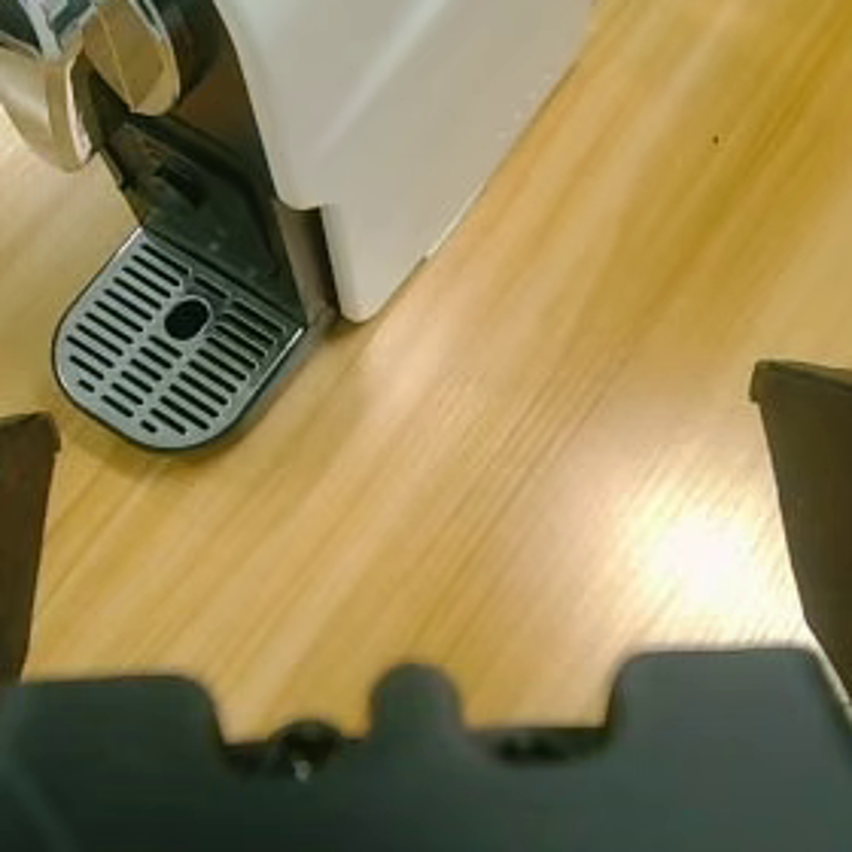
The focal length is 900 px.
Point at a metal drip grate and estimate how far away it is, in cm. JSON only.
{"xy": [168, 351], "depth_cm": 35.2}
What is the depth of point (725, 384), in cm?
36.8
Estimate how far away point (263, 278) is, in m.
0.336
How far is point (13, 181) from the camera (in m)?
0.403
